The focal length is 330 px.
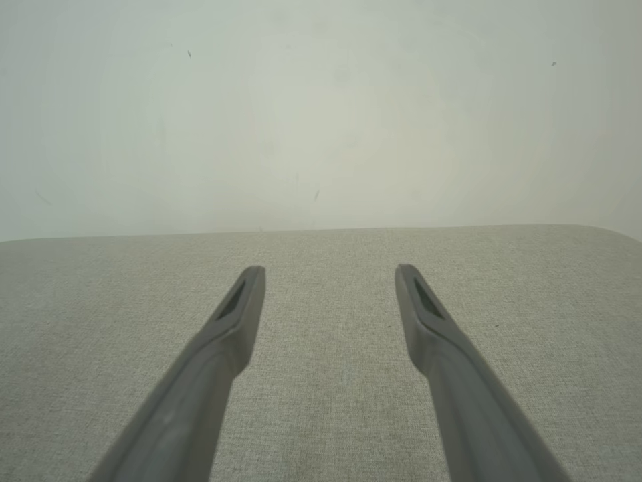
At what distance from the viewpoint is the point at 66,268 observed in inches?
15.96

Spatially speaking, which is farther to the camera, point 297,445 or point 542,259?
point 542,259

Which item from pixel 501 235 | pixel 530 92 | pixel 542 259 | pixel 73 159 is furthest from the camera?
pixel 73 159

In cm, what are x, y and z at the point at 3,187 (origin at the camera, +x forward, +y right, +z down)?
(68.2, -65.1, -10.9)

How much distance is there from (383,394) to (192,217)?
549 mm

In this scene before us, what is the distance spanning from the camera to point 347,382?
224 millimetres

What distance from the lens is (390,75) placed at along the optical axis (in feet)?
1.630

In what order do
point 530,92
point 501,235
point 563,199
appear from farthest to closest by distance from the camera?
point 563,199, point 530,92, point 501,235

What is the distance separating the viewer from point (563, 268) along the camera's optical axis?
0.323m

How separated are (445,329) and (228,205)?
0.597m

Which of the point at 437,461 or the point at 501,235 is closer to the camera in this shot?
the point at 437,461

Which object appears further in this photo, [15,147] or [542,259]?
[15,147]

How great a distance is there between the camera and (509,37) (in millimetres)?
452

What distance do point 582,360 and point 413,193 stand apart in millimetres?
393

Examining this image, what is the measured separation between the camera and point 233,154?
58.9 centimetres

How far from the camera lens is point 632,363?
0.216 m

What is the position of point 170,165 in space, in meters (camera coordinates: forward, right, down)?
(0.613, -0.275, -0.139)

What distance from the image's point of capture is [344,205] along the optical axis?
60.3 cm

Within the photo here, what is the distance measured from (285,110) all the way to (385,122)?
16.6cm

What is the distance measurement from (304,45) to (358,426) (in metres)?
0.509

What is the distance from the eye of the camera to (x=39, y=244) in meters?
0.497

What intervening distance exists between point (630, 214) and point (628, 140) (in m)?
0.136

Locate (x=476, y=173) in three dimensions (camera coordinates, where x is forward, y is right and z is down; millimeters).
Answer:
(544, 265, -114)
